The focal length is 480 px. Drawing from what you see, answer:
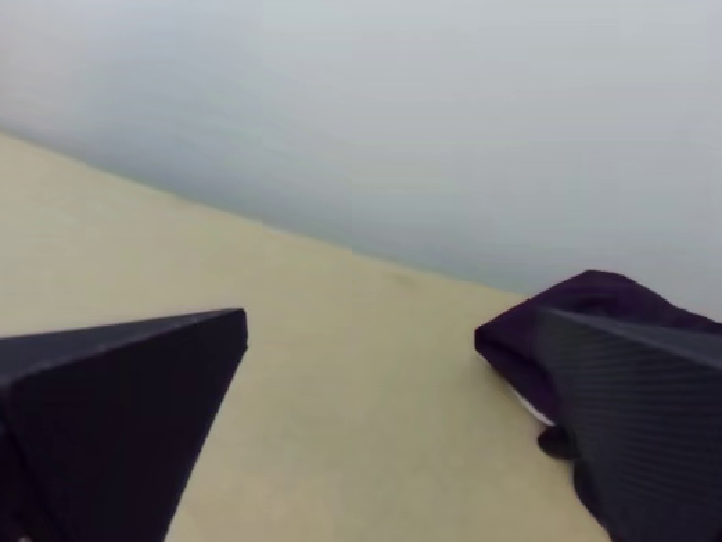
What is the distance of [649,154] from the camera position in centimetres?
53.6

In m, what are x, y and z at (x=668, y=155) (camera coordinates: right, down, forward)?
(0.413, -0.143, 0.531)

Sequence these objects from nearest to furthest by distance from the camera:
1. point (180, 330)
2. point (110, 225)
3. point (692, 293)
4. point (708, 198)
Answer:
point (180, 330), point (110, 225), point (708, 198), point (692, 293)

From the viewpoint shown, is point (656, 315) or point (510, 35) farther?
point (510, 35)

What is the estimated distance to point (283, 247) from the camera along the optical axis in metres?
0.54

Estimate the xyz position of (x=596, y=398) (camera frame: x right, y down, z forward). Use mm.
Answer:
(44, 26, 80)

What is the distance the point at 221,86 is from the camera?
609 millimetres

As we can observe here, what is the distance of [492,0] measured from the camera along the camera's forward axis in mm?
507

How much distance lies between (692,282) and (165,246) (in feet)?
2.30

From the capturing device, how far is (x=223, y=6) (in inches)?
22.36

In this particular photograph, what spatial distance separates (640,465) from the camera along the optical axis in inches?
2.51

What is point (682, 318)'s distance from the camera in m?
0.34

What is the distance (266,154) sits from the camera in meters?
0.63

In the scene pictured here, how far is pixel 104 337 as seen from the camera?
2.63 inches

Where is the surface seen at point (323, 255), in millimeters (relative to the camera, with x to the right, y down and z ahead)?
(-43, -17, 548)

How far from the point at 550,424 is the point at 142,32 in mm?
722

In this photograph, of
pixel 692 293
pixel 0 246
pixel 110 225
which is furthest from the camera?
pixel 692 293

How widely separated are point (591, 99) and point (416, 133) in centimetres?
23.4

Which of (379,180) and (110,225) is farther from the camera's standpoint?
(379,180)

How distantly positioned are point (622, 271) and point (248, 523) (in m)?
0.58

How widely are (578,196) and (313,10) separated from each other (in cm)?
42.8

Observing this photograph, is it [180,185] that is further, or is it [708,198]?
[180,185]

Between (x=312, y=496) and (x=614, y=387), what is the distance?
8.19 inches
